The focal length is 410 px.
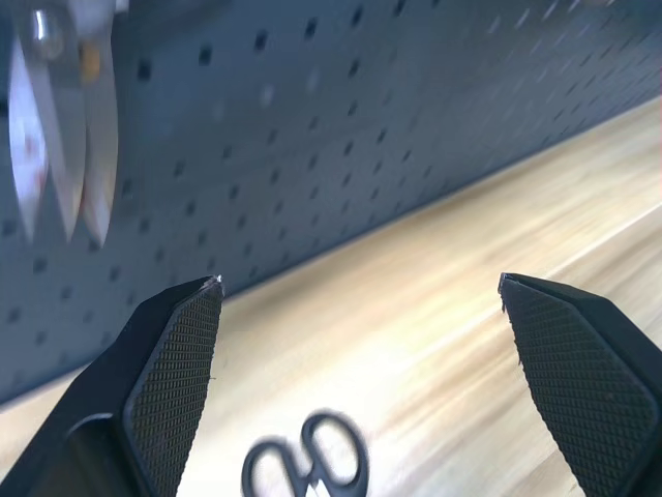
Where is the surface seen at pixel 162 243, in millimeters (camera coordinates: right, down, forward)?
(-84, -3, 205)

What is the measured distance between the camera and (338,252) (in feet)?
0.987

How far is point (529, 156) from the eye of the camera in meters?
0.380

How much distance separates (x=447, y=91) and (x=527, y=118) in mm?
119

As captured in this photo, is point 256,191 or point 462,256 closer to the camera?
point 256,191

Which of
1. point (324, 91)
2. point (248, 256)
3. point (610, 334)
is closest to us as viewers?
point (610, 334)

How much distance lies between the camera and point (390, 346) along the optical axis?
10.06 inches

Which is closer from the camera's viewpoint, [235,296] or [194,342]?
[194,342]

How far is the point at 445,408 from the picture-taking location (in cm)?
23.4

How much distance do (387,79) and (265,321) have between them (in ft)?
0.525

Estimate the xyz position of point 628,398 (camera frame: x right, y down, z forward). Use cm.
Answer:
(4.5, 2.3, 6.1)

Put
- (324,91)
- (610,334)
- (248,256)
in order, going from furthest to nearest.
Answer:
(248,256) → (324,91) → (610,334)

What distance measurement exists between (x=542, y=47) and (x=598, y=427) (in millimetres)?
280

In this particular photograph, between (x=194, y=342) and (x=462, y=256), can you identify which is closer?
(x=194, y=342)

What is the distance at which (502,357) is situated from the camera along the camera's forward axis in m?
0.254

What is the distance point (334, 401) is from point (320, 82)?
169 mm

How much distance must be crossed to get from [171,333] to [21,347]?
183mm

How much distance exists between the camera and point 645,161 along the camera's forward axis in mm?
384

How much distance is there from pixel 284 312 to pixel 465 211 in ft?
0.553

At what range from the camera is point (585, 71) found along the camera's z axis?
33.1 centimetres

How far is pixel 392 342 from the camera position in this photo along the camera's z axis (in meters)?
0.258

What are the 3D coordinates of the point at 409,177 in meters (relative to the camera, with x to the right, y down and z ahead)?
(0.056, -0.052, 0.293)

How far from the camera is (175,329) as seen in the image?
7.2 cm
